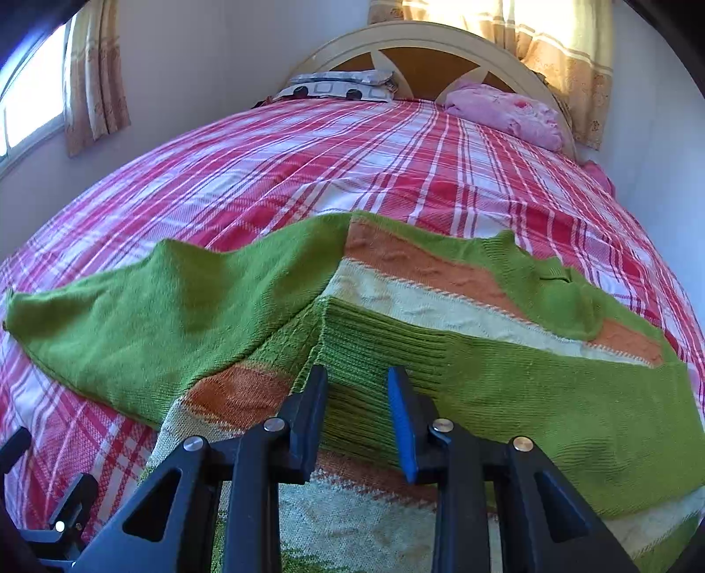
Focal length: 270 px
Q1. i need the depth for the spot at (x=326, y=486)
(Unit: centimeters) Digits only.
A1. 9.3

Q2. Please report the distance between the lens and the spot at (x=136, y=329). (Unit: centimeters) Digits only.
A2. 14.5

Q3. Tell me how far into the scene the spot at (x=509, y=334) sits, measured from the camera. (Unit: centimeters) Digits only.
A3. 15.4

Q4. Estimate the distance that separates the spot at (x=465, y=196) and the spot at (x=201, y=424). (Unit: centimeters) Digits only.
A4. 33.0

